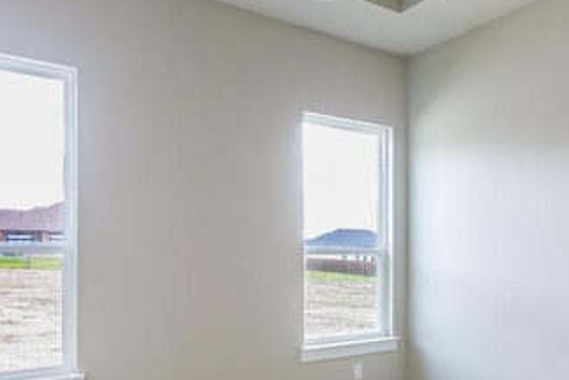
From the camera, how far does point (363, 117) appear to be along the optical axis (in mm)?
4366

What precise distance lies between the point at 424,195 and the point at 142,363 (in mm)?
2408

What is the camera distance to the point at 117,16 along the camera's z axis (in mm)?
3502

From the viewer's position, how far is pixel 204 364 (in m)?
3.53

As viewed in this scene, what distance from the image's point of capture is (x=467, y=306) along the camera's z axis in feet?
12.6

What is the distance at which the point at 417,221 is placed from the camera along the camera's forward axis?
4.39 m

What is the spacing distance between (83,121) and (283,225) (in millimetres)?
1390

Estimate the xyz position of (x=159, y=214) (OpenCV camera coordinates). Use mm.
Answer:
(-732, 165, 3492)

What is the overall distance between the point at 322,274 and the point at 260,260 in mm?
575

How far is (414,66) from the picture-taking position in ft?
14.9

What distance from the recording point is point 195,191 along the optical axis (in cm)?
362

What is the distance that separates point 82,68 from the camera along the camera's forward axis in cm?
337

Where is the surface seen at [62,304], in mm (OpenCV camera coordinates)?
(-1215, 655, 3243)

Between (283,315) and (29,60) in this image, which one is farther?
(283,315)

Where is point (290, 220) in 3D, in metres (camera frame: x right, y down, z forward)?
(0.06, 0.22, 3.96)

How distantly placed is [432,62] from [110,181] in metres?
2.55

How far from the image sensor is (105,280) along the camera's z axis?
130 inches

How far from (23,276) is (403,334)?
2734 mm

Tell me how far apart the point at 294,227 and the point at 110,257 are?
125 cm

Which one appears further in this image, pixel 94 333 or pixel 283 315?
pixel 283 315
